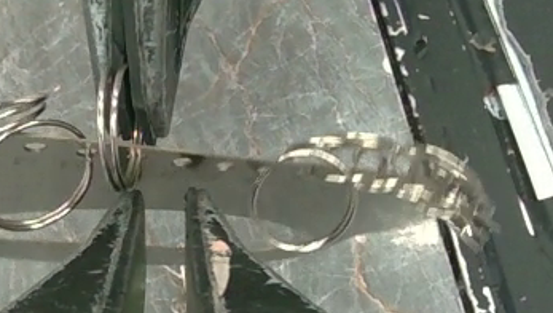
Input: Taking depth into account, what's the distance between the spot at (231,18) and the spot at (203,72)? Tell me briefly.
Output: About 4.4 centimetres apart.
Input: What depth would a depth sensor at the camera report for the spot at (260,112)? Tell me briefly.
Output: It's 44.0 centimetres away.
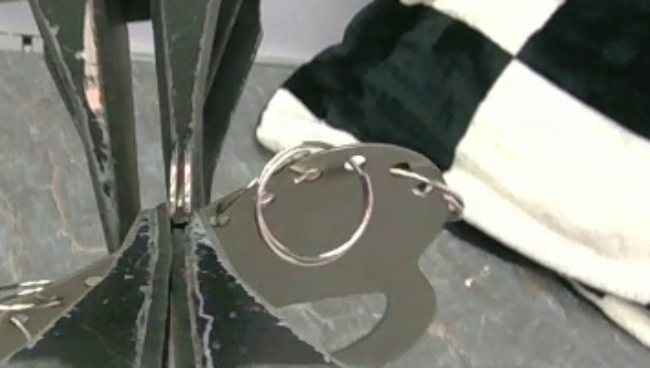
Input: Taking depth into account, what's the distance between the spot at (548,310) and the spot at (508,10)? Tell me briefly.
Output: About 21.1 centimetres apart.
Input: What depth would a depth sensor at the camera report for the spot at (193,321)? Tell me briefly.
Output: It's 9.1 centimetres away.
